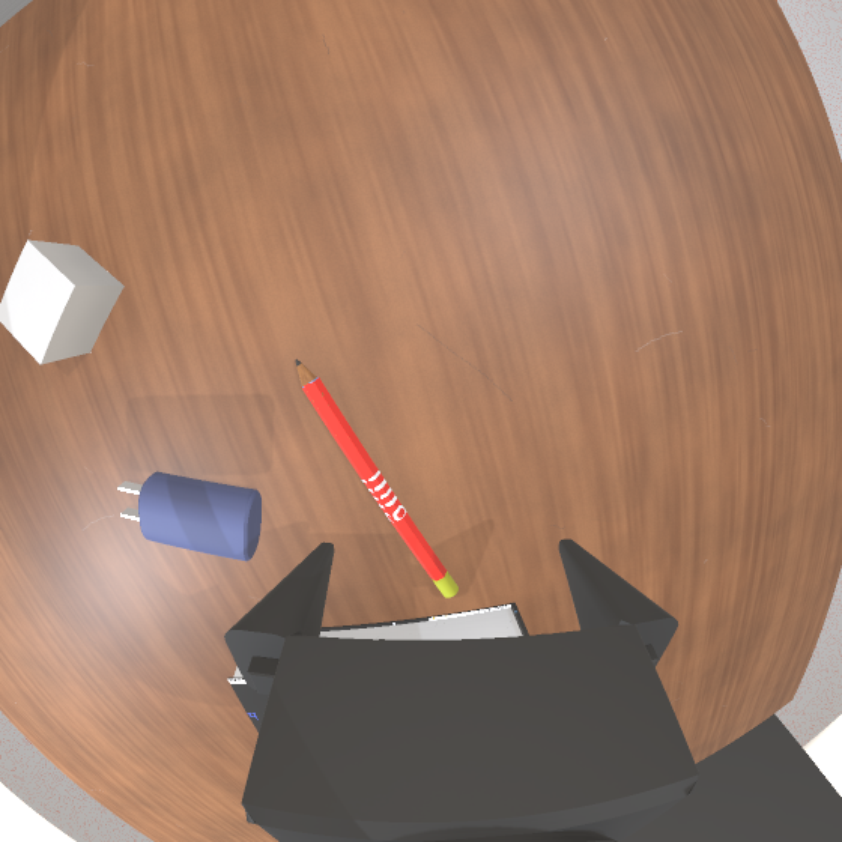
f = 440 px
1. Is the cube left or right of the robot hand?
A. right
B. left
B. left
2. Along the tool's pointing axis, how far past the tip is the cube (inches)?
0.2 inches
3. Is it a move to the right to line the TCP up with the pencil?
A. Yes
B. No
B. No
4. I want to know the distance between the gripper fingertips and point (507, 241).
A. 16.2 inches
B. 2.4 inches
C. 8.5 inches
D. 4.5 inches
D. 4.5 inches
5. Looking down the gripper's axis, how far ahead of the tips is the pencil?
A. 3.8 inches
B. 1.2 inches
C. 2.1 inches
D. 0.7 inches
B. 1.2 inches
